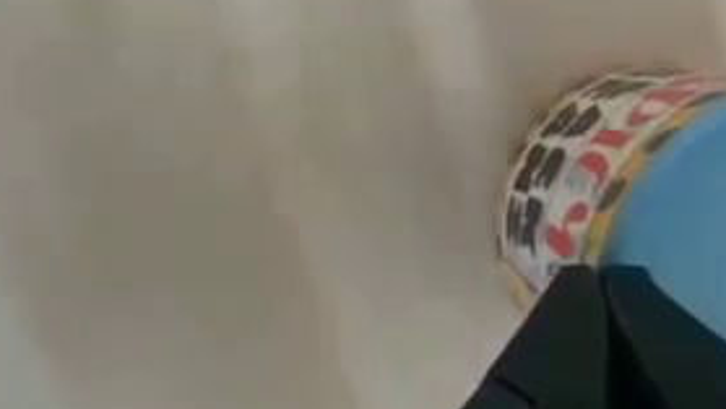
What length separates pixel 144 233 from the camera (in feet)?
0.539

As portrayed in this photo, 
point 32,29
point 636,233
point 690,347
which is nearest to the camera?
point 690,347

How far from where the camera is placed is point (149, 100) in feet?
0.526

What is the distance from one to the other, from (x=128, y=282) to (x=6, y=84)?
0.133 ft

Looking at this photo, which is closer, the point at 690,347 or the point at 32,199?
the point at 690,347

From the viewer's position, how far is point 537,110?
16.3 cm

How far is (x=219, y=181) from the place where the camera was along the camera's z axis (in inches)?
6.42

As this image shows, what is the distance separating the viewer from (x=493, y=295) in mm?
169

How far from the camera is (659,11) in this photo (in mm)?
160

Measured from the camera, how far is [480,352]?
0.171m

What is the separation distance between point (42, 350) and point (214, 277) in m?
0.033

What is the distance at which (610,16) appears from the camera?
160 millimetres

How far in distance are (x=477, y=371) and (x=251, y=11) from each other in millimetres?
82

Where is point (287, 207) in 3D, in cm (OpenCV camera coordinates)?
(-1.3, 0.0, 16.4)

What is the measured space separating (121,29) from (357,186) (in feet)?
0.164

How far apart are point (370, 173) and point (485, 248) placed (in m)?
0.027

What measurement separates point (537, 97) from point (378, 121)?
0.031m

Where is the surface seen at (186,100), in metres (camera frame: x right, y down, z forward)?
(-0.031, -0.019, 0.160)

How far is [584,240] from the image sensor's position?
119 millimetres

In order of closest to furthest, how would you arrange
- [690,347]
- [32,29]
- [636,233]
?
[690,347] → [636,233] → [32,29]

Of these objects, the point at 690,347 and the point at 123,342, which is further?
the point at 123,342

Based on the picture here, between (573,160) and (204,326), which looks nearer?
(573,160)

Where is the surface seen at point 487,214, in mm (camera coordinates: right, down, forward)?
(25, 2, 166)
